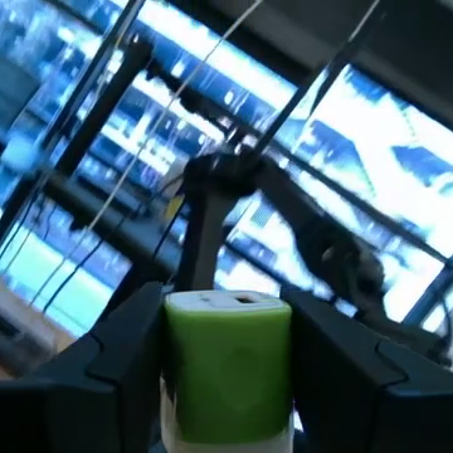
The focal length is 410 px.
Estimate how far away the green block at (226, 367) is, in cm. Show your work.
Real size ~ 2.5 cm
Endpoints: (173, 367), (288, 367)
Size in pixels = 288 - 173 = 115 px
Distance = focal length * real size / size in pixels = 410 * 2.5 / 115 = 8.9 cm
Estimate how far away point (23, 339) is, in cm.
54.8
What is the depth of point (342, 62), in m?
2.936
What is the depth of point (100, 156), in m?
3.306
